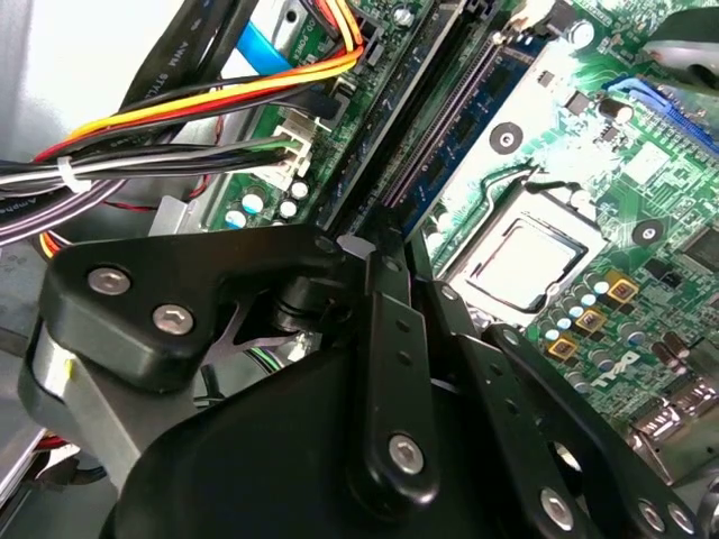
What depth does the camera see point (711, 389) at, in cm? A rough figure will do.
Looking through the camera, point (711, 389) is about 22 cm away.

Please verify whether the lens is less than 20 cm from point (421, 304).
yes

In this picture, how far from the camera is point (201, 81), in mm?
Relative to the camera, point (201, 81) sits at a depth of 107 mm.

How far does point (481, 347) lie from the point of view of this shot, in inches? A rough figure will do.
The range from the camera to point (481, 347) is 4 in.

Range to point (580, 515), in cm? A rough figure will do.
Along the camera's viewing axis, point (580, 515) is 7 cm out.

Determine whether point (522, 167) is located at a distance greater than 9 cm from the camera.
yes

